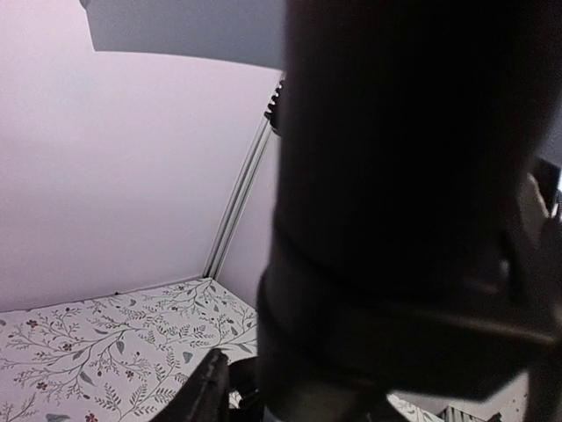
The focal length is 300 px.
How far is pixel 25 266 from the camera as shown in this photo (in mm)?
355

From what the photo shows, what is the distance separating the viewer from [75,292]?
18.08 inches

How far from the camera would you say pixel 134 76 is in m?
0.416

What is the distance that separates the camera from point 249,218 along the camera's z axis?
0.797 meters

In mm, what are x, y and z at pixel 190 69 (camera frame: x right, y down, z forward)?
(-165, -258, 503)

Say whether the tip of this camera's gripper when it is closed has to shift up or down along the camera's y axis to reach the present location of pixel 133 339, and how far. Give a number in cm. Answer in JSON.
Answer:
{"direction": "down", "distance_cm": 17.5}

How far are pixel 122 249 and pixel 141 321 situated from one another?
146mm

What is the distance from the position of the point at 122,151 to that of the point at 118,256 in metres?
0.211

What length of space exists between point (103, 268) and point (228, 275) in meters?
0.379

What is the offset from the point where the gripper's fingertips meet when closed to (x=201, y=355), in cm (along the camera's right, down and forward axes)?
(-13.9, 21.4, 38.9)

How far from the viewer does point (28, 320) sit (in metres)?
0.340

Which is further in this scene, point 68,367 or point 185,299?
point 185,299

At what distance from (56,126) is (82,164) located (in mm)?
80

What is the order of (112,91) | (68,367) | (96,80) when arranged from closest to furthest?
(68,367) → (96,80) → (112,91)

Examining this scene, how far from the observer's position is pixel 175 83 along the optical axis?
49.1 cm

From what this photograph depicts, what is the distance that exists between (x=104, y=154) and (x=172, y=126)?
146 millimetres

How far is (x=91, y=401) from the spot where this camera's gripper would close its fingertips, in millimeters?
372

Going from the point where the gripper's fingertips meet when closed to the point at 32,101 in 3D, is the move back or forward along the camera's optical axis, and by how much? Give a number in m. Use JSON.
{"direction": "forward", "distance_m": 0.198}

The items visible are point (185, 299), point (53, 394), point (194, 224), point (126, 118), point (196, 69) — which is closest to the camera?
point (53, 394)

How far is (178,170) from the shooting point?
0.591 m

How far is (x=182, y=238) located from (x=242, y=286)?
22.2 centimetres

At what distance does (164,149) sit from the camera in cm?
53.6

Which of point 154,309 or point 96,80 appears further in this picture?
point 154,309

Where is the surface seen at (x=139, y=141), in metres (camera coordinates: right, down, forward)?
(-0.245, -0.116, 0.480)

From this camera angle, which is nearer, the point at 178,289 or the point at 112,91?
the point at 112,91

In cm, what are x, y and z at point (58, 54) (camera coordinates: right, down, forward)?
(-29.9, -20.7, 29.4)

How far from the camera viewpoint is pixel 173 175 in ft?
1.912
